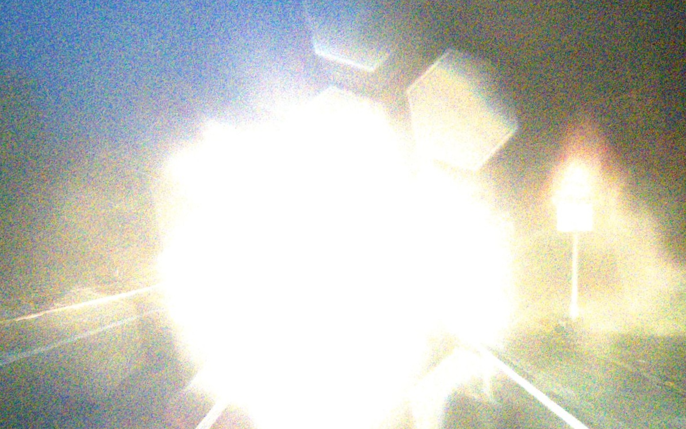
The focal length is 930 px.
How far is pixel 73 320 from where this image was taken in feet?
68.9

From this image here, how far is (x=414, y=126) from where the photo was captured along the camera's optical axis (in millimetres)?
53685

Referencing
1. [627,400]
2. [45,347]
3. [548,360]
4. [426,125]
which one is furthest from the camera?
[426,125]

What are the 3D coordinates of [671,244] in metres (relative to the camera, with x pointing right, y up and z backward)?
(5.85, -0.51, -16.14)

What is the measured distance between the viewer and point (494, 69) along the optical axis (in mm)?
31888

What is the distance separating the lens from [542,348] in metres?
15.0

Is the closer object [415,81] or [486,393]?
[486,393]

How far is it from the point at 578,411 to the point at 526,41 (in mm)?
15174

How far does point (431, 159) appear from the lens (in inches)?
1953

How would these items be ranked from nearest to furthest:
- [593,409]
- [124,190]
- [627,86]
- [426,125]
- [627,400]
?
[593,409] → [627,400] → [627,86] → [426,125] → [124,190]

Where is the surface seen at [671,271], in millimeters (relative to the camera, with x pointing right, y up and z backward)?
(5817, -947, -16011)

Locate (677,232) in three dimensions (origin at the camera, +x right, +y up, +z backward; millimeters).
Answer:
(6059, -291, -16416)

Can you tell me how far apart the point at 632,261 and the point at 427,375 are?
110ft

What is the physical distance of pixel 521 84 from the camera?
27.1 meters

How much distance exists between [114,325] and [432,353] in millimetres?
31687

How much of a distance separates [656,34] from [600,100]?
1920 millimetres

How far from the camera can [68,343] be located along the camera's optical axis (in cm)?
1628

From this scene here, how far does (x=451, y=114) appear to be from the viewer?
48068 mm

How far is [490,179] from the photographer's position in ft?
121

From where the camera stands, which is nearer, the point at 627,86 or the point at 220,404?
the point at 220,404

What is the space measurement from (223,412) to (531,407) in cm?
307

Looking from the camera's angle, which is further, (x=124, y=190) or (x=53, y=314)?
(x=124, y=190)

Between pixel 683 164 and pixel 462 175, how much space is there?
30.6 meters
